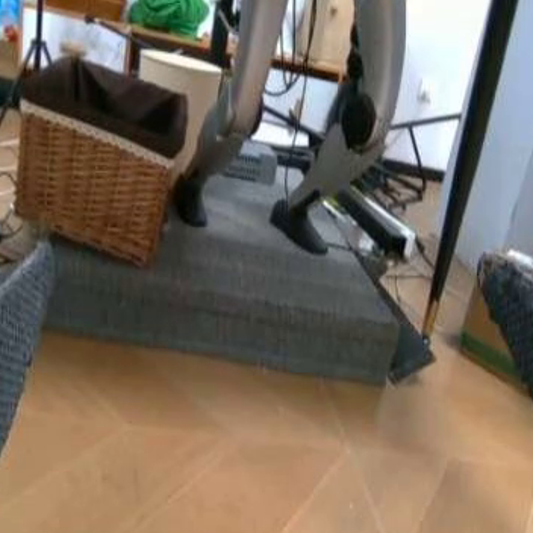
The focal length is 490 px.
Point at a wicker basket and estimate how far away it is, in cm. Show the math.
Location: (90, 183)
Edges: (18, 157), (163, 214)
Apparent size = sqrt((163 - 18)**2 + (214 - 157)**2) = 156 px
Physical size ~ 29.7 cm
Distance from the camera = focal length * physical size / apparent size = 490 * 29.7 / 156 = 93.3 cm
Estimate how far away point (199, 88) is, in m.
1.369
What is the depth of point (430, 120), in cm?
195.7
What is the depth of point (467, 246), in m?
1.845
